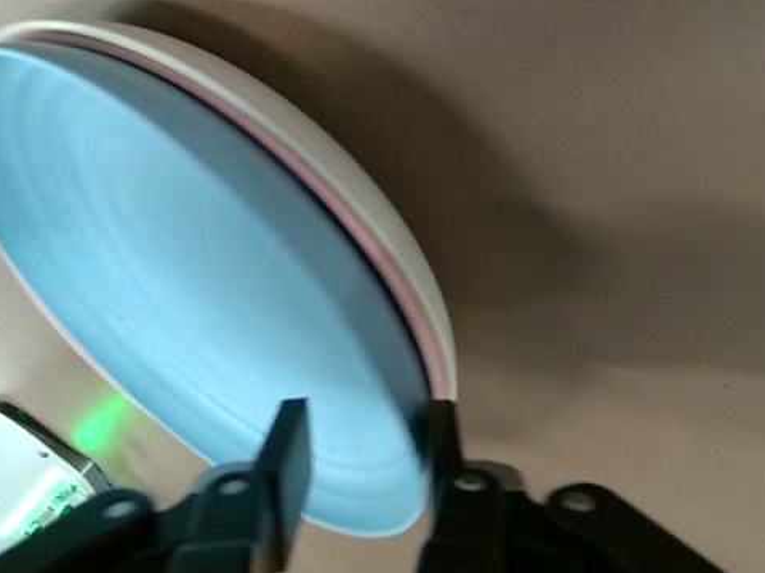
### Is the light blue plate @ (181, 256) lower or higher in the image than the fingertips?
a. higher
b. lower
a. higher

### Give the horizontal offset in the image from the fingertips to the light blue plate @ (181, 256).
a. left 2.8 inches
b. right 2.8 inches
a. left 2.8 inches

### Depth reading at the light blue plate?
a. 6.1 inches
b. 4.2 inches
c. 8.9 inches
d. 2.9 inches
c. 8.9 inches

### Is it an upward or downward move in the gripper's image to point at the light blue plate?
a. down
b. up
b. up

